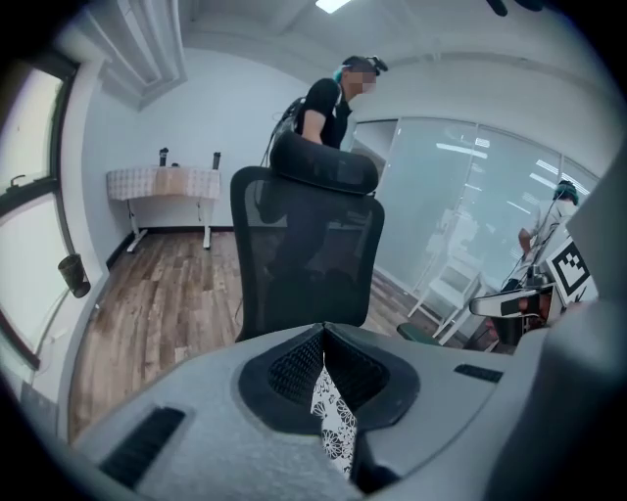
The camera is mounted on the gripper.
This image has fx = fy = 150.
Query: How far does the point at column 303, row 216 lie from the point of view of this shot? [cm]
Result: 40.6 centimetres.
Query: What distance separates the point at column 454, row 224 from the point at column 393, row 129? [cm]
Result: 172.0 centimetres.
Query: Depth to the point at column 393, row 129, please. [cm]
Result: 179.2 centimetres.
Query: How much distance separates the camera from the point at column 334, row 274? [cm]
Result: 46.2 centimetres.
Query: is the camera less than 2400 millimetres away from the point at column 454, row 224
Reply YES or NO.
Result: YES.
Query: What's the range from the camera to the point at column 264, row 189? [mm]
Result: 354 millimetres.
